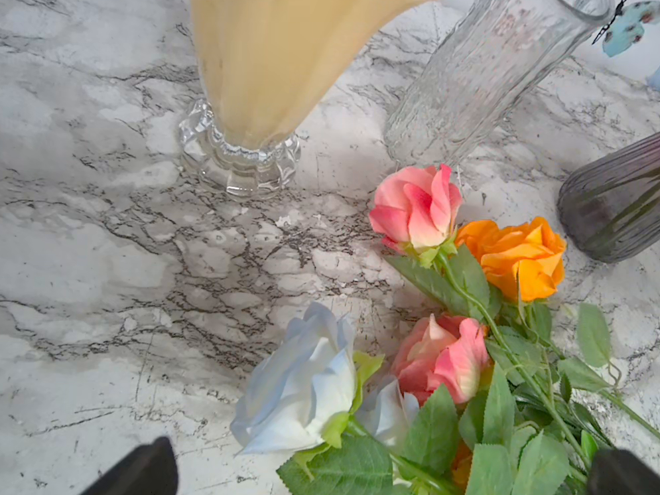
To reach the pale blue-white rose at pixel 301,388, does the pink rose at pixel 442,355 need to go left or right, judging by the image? left
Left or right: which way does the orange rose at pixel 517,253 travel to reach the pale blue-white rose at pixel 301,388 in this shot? left
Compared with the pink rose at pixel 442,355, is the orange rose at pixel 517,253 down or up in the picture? up
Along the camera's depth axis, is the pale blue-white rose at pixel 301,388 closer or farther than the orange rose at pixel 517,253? closer
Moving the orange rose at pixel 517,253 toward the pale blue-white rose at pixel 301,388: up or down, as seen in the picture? down
